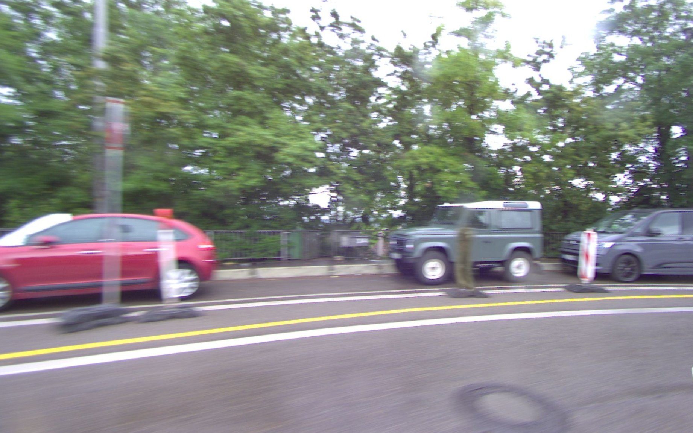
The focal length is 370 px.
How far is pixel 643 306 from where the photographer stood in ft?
21.5

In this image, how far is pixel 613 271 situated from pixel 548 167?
611 cm

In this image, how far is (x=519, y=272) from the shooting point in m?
9.25

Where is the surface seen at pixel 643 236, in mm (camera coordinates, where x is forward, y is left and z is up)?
(9514, -7736, -491)

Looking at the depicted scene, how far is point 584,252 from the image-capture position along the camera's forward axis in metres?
8.20

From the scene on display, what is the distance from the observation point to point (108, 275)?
6.09 metres

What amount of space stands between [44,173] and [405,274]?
32.7 ft

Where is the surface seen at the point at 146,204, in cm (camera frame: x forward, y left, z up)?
(1049, 561, 31)

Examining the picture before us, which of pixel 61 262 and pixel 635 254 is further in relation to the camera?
pixel 635 254

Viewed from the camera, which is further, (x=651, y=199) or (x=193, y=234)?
(x=651, y=199)

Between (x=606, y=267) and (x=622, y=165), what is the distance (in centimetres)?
850

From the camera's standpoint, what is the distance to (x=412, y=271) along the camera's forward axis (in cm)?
1022

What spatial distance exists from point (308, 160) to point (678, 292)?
9.41 metres

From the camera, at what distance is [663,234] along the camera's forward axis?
951 centimetres

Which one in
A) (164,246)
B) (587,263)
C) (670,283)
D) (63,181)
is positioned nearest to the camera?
(164,246)

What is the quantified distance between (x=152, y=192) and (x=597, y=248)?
12.1m

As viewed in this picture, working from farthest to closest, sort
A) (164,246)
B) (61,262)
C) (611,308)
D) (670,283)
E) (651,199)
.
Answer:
(651,199) > (670,283) > (611,308) > (61,262) > (164,246)

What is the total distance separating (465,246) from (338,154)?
7.41 meters

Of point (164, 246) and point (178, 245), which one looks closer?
point (164, 246)

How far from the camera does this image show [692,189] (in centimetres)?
1358

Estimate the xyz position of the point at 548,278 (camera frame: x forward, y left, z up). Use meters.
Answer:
(9.29, -5.12, -1.52)

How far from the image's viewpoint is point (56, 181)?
1046 cm

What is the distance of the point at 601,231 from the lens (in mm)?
9807
